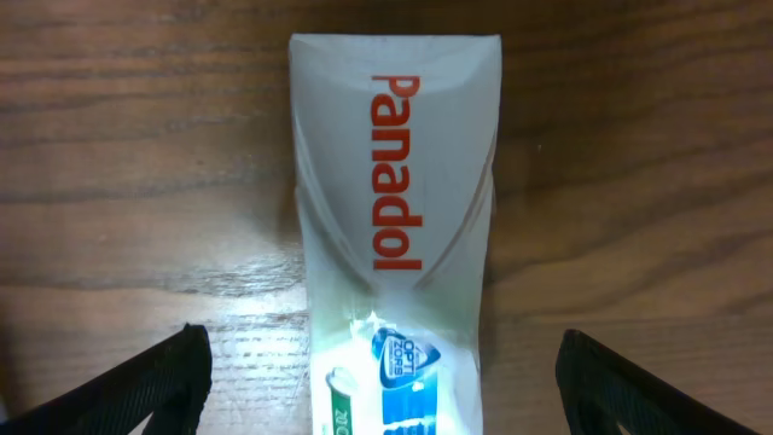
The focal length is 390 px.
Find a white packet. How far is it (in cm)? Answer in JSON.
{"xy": [395, 94], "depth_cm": 8.6}
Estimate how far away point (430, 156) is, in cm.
8.8
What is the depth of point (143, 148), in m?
0.117
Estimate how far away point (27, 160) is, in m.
0.117
